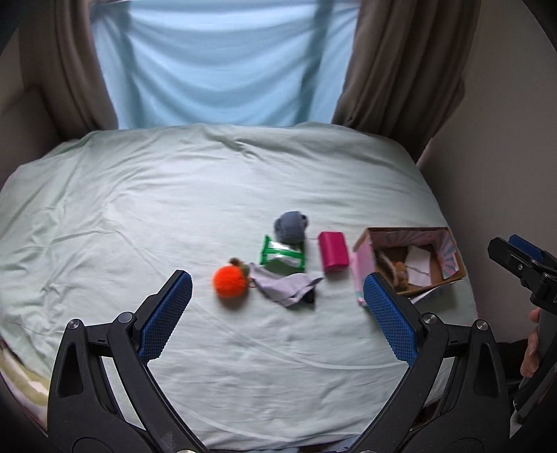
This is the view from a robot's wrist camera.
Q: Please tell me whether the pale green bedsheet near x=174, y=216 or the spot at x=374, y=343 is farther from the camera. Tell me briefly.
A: Farther: the pale green bedsheet near x=174, y=216
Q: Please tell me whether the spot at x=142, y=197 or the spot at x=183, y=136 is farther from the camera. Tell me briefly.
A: Farther: the spot at x=183, y=136
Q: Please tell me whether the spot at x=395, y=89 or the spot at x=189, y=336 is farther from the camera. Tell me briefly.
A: Farther: the spot at x=395, y=89
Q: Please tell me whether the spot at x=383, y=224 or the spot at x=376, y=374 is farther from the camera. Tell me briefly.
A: Farther: the spot at x=383, y=224
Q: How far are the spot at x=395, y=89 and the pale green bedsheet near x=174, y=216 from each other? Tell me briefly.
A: About 1030 millimetres, straight-line.
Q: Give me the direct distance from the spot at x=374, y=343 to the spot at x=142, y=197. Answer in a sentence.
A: My estimate is 840 millimetres.
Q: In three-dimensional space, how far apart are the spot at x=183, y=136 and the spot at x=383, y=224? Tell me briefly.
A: About 854 millimetres, straight-line.
